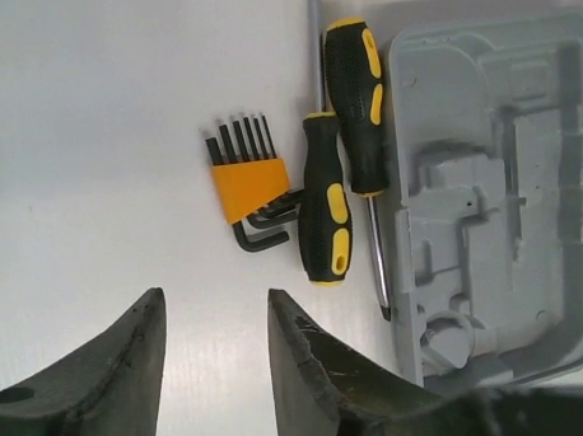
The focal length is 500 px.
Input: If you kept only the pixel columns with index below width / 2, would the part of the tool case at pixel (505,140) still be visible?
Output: no
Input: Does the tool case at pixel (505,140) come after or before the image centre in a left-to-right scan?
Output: after
